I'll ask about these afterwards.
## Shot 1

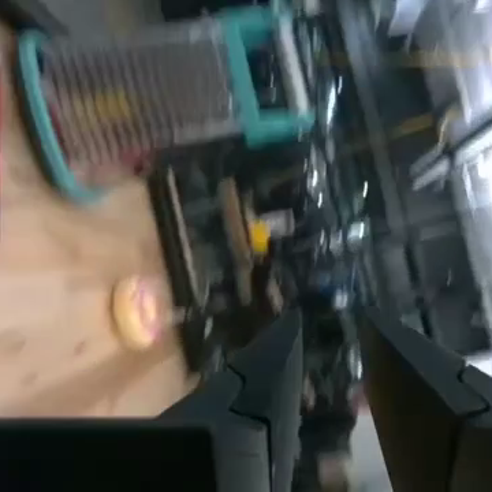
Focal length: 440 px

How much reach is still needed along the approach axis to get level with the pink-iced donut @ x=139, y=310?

I'd say 36.1 centimeters.

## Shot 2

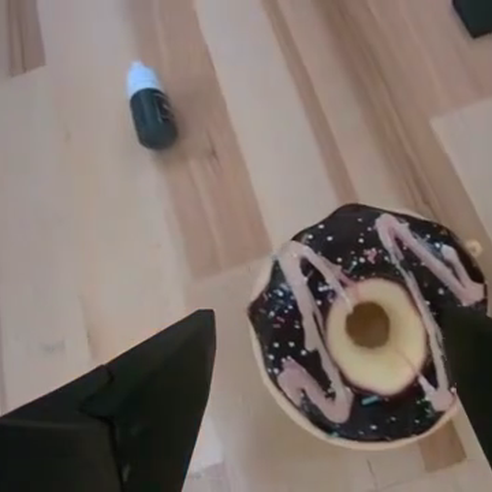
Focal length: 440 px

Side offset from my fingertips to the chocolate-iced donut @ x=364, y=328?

Close to 1.2 centimeters right.

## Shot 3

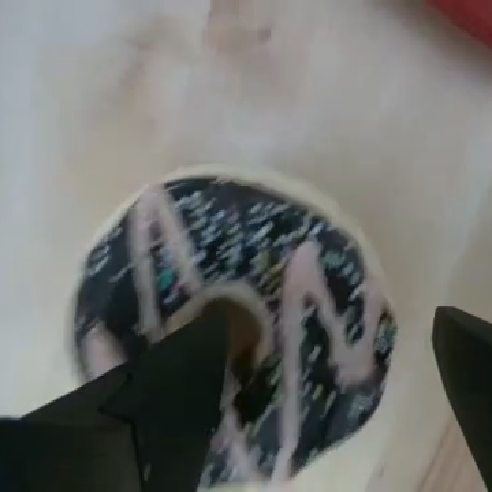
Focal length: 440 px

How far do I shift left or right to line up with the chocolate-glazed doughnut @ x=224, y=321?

2.6 centimeters left, more or less.

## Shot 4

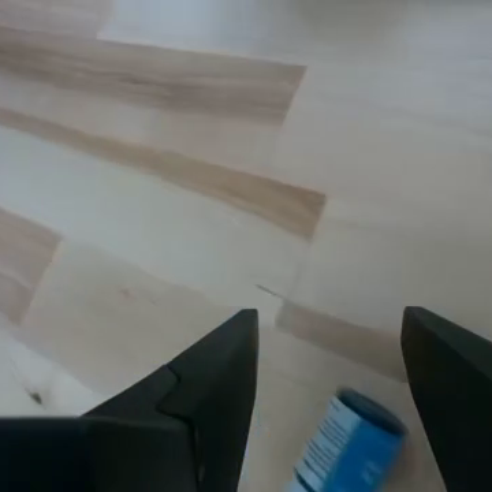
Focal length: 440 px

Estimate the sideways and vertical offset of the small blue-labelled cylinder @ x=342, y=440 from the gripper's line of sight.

0.0 centimeters right and 1.9 centimeters down, roughly.

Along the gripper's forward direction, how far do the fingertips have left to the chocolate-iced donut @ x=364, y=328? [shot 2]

It's 2.8 centimeters.

